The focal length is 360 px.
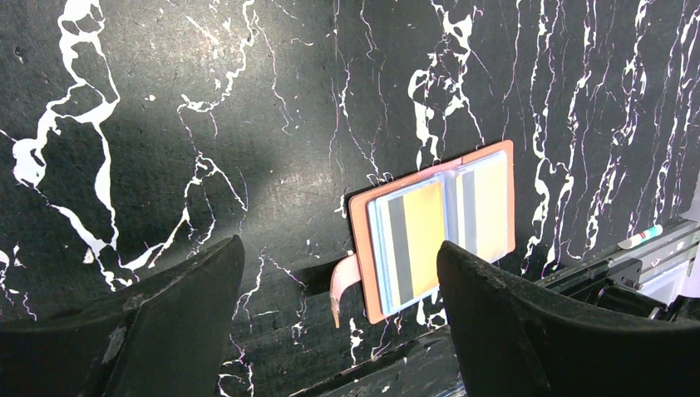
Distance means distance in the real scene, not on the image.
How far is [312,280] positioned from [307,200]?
0.056 m

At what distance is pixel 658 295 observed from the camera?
0.570m

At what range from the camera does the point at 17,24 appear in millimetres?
141

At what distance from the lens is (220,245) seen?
0.132 meters

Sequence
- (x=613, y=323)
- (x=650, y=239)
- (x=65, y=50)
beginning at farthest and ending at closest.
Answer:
(x=650, y=239) > (x=65, y=50) > (x=613, y=323)

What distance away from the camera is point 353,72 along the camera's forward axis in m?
0.220

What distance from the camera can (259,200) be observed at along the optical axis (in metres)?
0.208

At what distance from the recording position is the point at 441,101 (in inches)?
10.23

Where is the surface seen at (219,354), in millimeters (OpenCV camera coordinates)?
(-45, 54, 121)

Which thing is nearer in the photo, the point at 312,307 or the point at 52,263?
the point at 52,263

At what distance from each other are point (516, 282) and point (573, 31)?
31.3 centimetres

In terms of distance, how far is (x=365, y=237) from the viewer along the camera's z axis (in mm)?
247

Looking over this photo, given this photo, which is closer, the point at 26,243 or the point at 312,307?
the point at 26,243

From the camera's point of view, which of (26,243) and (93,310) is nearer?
(93,310)

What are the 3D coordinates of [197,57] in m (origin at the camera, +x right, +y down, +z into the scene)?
(-0.075, -0.070, 0.175)

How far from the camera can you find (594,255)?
0.433 meters

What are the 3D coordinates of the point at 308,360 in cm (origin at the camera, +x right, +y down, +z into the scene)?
(-3.0, 11.6, 25.4)

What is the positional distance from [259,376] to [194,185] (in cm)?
13.6

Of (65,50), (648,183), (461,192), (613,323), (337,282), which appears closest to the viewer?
(613,323)

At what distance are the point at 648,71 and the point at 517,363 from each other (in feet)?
1.512

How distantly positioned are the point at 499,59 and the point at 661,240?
17.76 inches

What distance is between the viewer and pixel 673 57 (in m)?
0.415

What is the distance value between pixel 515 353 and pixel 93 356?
0.085 m
